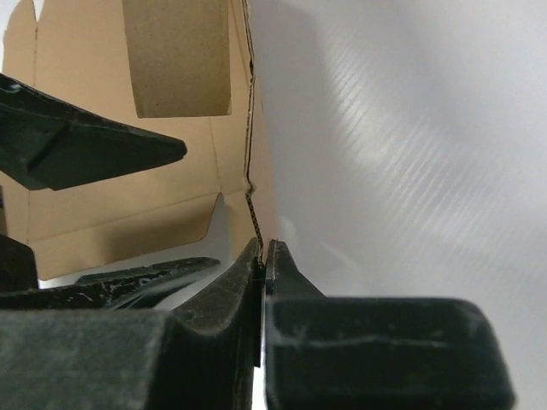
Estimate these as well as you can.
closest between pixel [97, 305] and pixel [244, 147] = pixel [97, 305]
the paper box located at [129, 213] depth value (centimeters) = 25.6
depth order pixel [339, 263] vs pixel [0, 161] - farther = pixel [339, 263]
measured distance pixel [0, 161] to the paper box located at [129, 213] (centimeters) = 10.5
